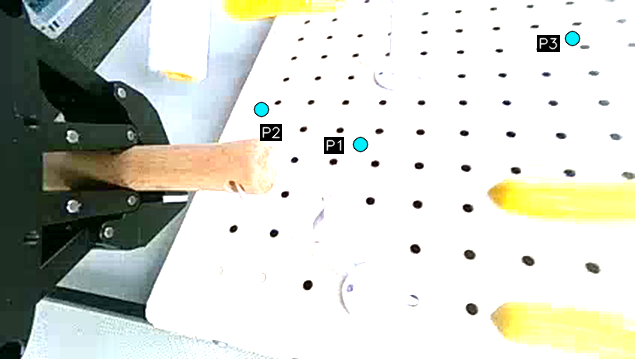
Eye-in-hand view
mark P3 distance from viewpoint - 25.0 centimeters
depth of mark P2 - 27.2 centimeters
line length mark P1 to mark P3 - 18.9 centimeters
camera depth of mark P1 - 23.4 centimeters
